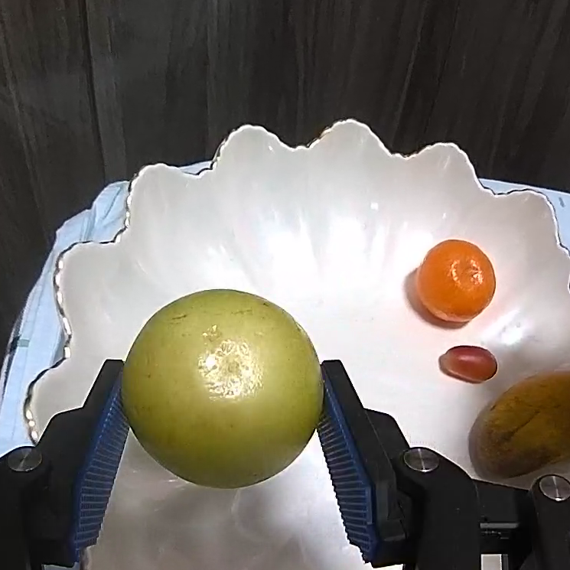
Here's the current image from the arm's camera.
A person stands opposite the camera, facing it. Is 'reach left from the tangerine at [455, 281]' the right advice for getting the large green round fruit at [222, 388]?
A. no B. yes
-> A. no
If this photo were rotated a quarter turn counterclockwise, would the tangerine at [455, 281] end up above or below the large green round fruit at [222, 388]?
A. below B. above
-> B. above
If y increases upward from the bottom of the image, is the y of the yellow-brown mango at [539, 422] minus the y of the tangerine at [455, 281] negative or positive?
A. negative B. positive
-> A. negative
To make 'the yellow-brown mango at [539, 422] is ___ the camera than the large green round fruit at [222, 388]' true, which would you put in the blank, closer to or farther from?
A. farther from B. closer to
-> A. farther from
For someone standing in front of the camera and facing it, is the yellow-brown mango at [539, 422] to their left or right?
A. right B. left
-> B. left
